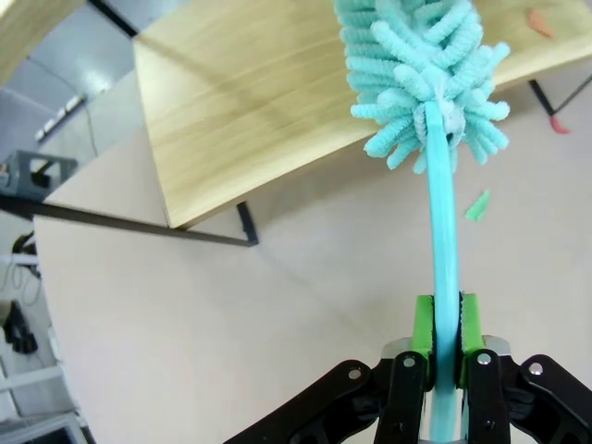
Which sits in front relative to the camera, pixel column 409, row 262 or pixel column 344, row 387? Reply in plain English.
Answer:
Going with pixel column 344, row 387.
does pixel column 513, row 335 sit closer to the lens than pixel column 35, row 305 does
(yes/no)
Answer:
Yes.
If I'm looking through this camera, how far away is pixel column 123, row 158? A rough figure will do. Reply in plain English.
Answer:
Its depth is about 424mm.
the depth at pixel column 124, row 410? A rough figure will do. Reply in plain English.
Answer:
It's roughly 390mm from the lens.
